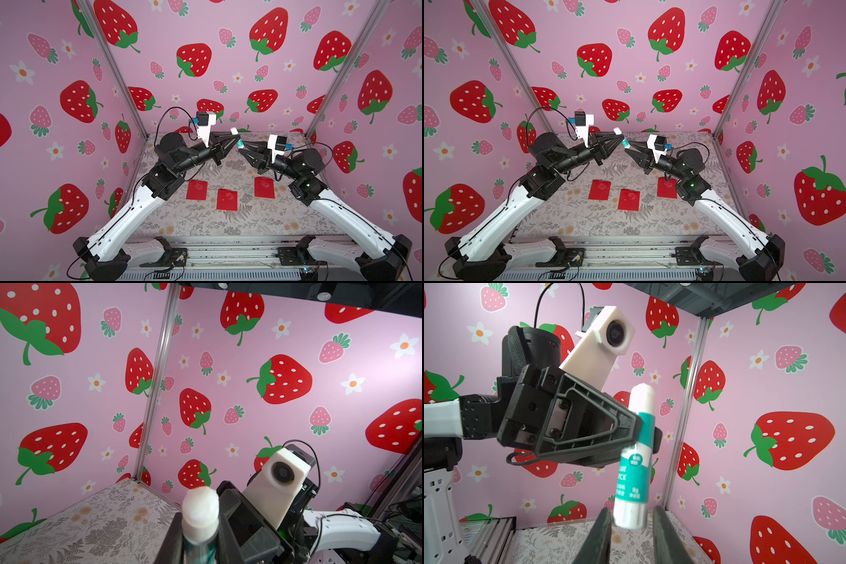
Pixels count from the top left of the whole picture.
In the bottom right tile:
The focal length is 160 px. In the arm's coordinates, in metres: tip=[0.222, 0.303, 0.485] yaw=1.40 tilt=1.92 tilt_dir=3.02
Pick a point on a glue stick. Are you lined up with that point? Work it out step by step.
Glue stick: at (636, 457)
Where the gripper would land if lowered vertically: (632, 516)
Offset right in the image ≈ -0.002 m
Offset up in the image ≈ 0.009 m
Image right, in the arm's axes = (cos(yaw), sin(yaw)) = (cos(1.40), sin(1.40)) = (0.170, 0.985)
Image up, in the arm's axes = (-sin(yaw), cos(yaw)) = (-0.985, 0.170)
Move = offset right * image right + offset up * image up = -0.002 * (0.170, 0.985) + 0.009 * (-0.985, 0.170) = (-0.009, 0.000) m
Goal = tip + move = (0.222, 0.303) + (-0.009, 0.000) = (0.213, 0.303) m
Distance to move = sqrt((-0.009)^2 + 0.000^2) = 0.009 m
Lined up (within 0.02 m)? 0.009 < 0.02, so yes
